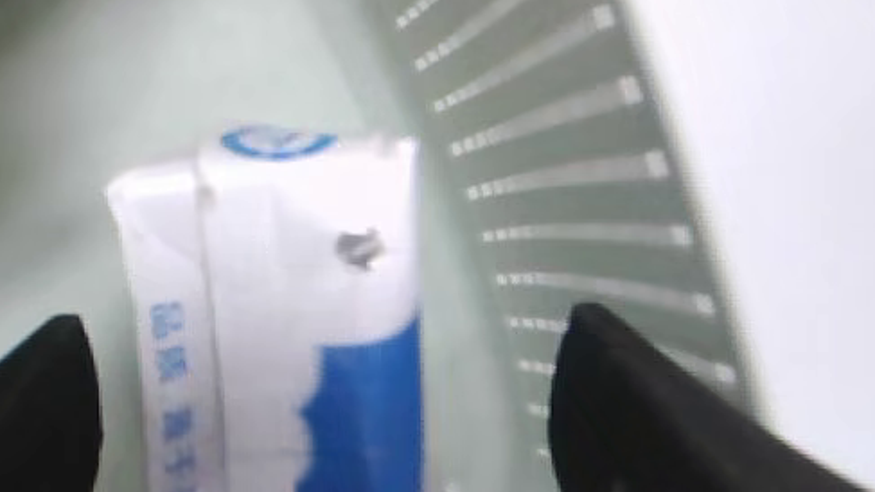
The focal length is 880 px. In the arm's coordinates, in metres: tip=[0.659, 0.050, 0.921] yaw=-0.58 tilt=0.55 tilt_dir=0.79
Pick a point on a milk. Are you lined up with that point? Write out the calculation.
Milk: at (275, 343)
Where the gripper would land: (333, 385)
Offset right in the image ≈ -0.009 m
Offset up in the image ≈ 0.006 m
Image right, in the arm's axes = (cos(yaw), sin(yaw)) = (cos(-0.58), sin(-0.58)) = (0.836, -0.548)
Image up, in the arm's axes = (-sin(yaw), cos(yaw)) = (0.548, 0.836)
Move = offset right × image right + offset up × image up = -0.009 × (0.836, -0.548) + 0.006 × (0.548, 0.836) = (-0.004, 0.010) m
Target = tip + move = (0.659, 0.050) + (-0.004, 0.010) = (0.655, 0.060) m
Length of the move = √((-0.004)² + 0.010²) = 0.011 m
Lined up (within 0.02 m)? 0.011 < 0.02, so yes
